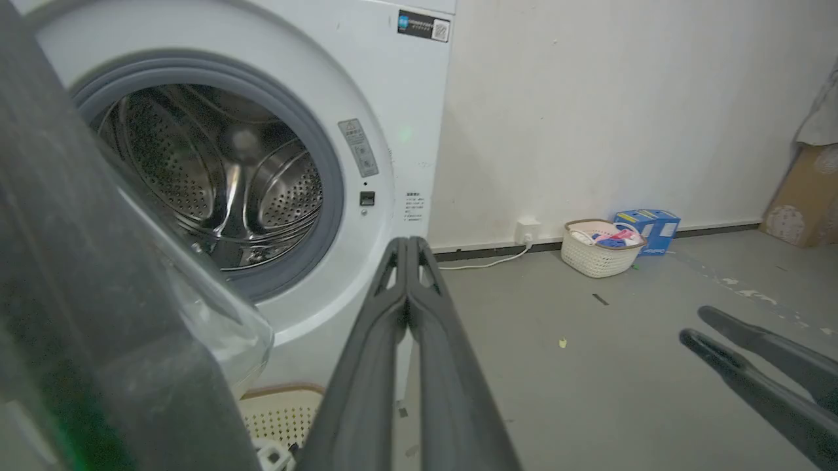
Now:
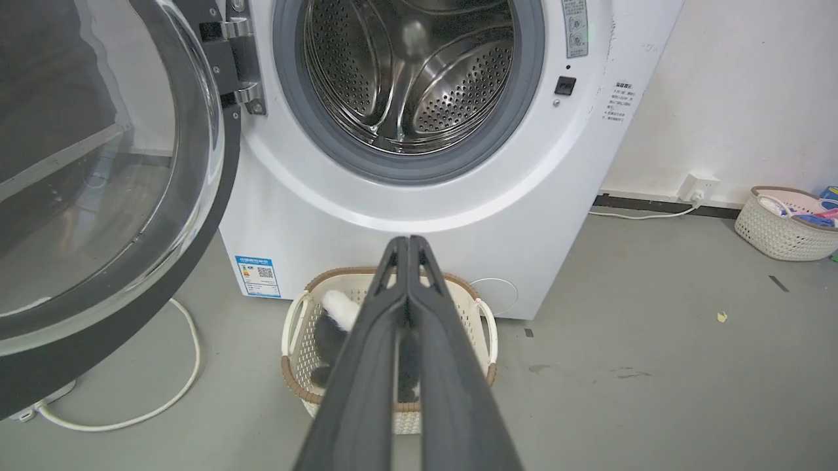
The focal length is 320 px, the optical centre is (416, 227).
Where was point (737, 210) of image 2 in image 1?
[560, 243]
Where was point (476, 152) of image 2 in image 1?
[301, 262]
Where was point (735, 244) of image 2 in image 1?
[563, 272]
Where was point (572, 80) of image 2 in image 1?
[372, 193]
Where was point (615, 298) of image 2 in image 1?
[476, 349]
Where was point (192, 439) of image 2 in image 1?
out of view
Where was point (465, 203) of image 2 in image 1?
[303, 309]
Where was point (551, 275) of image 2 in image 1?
[405, 354]
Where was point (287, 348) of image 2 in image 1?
out of view
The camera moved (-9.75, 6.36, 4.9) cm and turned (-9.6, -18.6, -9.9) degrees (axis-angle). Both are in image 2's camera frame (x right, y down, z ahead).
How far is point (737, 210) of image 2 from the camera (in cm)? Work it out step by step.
Same point in image 1: (560, 243)
Lens distortion: too large to triangulate
Depth ≈ 109.7 cm
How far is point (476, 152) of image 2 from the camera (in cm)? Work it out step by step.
Same point in image 1: (301, 262)
Lens distortion: small
Corrected for the turn = (301, 262) rotated by (9.6, 18.6, 9.9) degrees = (410, 197)
Disparity in x = 410 − 476 = -66 px
Pixels from centre = 410 − 416 = -6 px
Depth = (focal length × move right − pixels from centre × move ahead) ÷ disparity = (320 × (-9.75) − (-6) × 4.9) ÷ (-66) = (-3120 − (-29.4)) ÷ (-66) = -3090.6 ÷ (-66) = 46.8 cm
